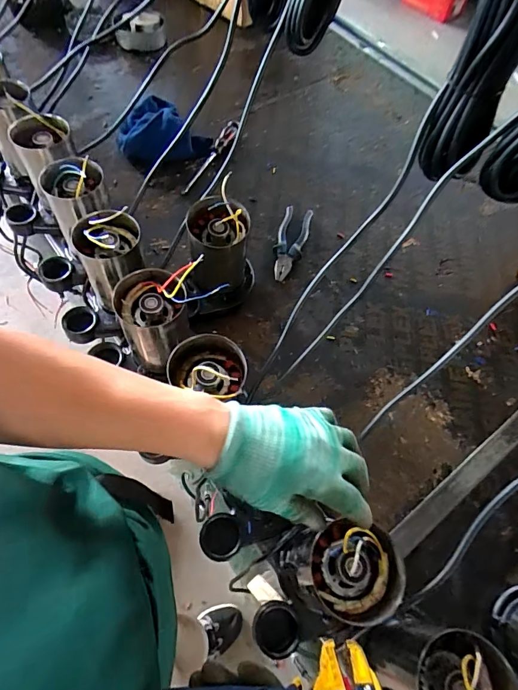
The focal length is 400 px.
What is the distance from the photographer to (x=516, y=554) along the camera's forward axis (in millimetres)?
557

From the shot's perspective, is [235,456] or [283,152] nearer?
[235,456]

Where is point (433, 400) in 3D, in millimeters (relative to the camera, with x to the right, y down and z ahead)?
(286, 91, 658)

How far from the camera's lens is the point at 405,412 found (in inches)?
25.24

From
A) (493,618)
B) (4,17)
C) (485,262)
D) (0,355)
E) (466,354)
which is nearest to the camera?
(0,355)

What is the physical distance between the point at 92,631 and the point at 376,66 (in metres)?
1.44

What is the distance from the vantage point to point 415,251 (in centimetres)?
83.0

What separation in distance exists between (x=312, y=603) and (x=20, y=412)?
1.316ft

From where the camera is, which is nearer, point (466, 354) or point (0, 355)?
point (0, 355)

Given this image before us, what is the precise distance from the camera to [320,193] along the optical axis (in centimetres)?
87.3

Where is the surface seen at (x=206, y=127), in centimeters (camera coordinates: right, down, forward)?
(-13.1, -53.9, 99.5)

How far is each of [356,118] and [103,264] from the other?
839mm

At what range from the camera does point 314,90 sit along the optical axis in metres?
1.09

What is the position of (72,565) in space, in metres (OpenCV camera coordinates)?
(-0.132, 0.156, 0.284)

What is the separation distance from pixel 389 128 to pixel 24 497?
1.09 metres

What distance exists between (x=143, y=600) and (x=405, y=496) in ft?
1.31

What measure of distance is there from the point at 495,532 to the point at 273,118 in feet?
3.20

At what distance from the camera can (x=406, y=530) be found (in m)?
0.56

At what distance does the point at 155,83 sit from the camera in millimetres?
998

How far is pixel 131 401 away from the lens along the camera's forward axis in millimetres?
322

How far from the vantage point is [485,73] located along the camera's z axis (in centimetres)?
36.3

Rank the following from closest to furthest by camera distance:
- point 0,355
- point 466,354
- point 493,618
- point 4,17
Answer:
point 0,355 → point 493,618 → point 466,354 → point 4,17

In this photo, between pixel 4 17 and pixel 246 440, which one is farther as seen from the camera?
pixel 4 17
